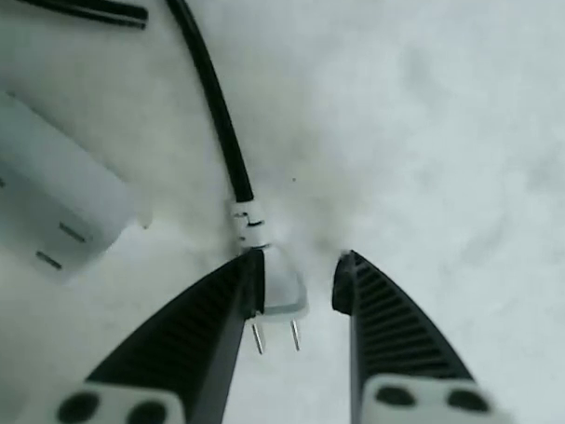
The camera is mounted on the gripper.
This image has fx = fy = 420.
* **distance camera to the spot at (372, 370) (cm):** 8.6
* **the two-prong plug near (280, 287) depth value (cm):** 14.1
* **farther item, the spot at (545, 213) vs the spot at (25, 379):** spot at (25, 379)
* **depth at the spot at (160, 186) (cm):** 12.5
* **depth reading for the spot at (548, 350) (cm):** 15.0
* **d(the spot at (323, 307), the two-prong plug near (280, 287)) (cm):** 1.7
* **range delta the spot at (323, 307) minus the spot at (225, 284) (cm):** 2.9
* **the spot at (548, 350)–the spot at (225, 284) distance (cm):** 11.8
